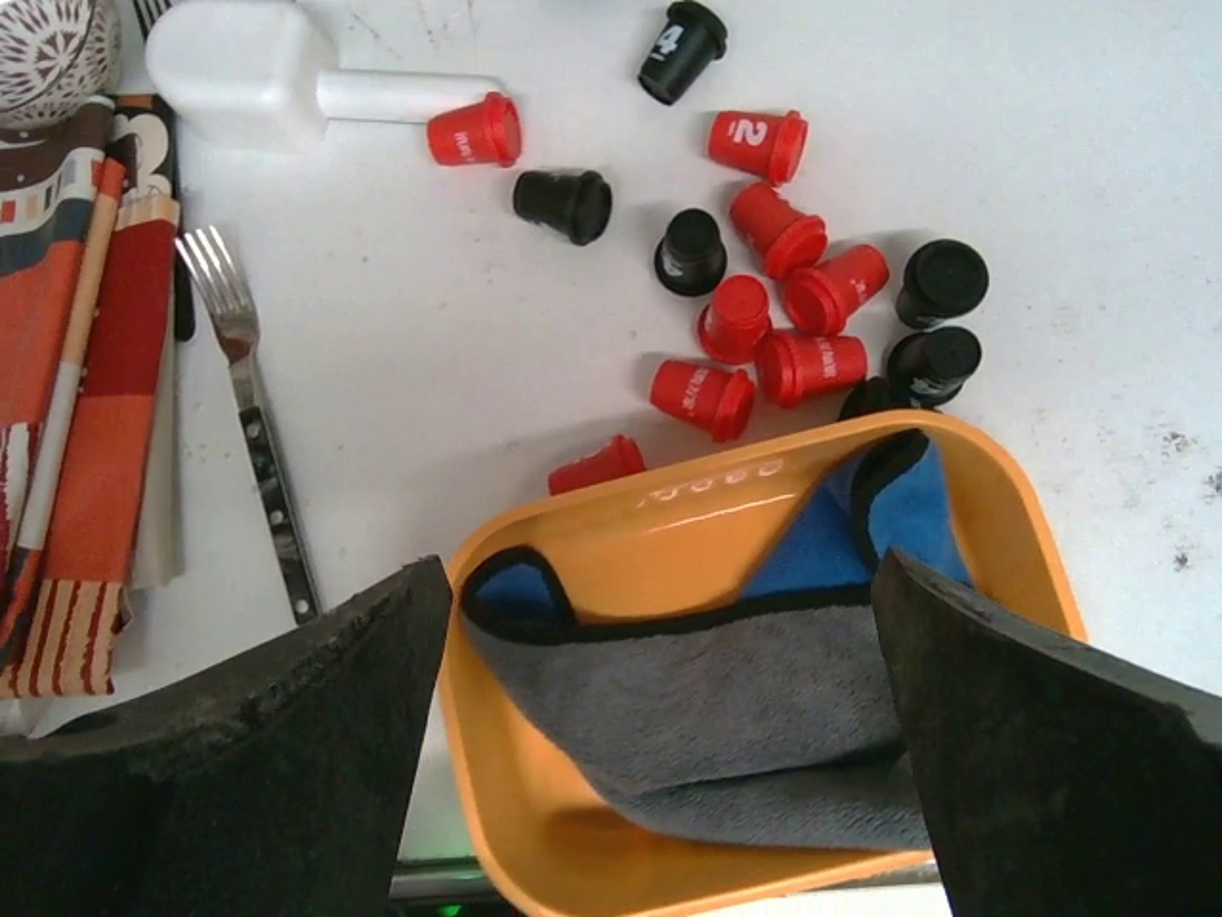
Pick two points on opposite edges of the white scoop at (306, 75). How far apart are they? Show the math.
Actual size ≈ 16.3 cm
Edges: (149, 75), (470, 75)
Size in the image = 470 - 149 = 321 px
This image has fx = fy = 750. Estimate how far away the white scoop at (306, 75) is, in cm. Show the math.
Depth = focal length * actual size / size in the image = 750 * 16.3 / 321 = 38.1 cm
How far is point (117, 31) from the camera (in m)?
0.388
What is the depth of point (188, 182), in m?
0.414
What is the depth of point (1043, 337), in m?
0.364
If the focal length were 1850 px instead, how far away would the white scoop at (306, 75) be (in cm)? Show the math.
Depth = focal length * actual size / size in the image = 1850 * 16.3 / 321 = 93.9 cm
